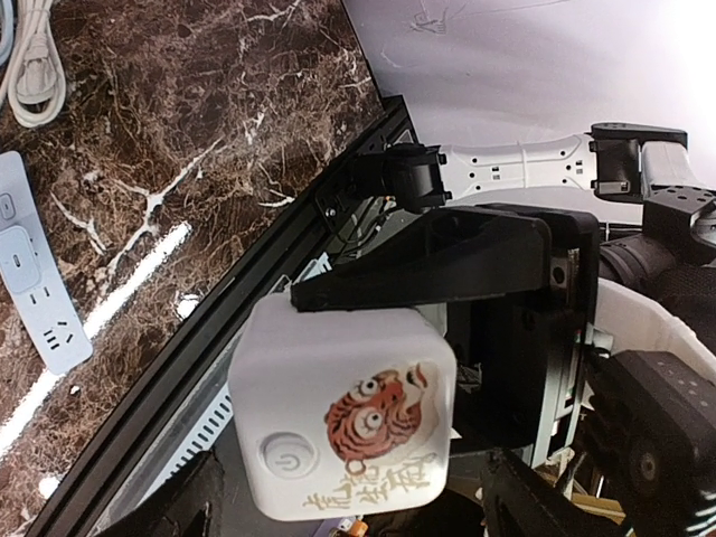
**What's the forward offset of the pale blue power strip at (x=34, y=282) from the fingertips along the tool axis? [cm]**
10.6 cm

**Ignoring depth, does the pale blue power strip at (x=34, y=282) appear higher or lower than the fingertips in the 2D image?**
higher

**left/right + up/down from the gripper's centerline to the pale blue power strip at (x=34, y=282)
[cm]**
20.5 cm to the left; 0.3 cm up

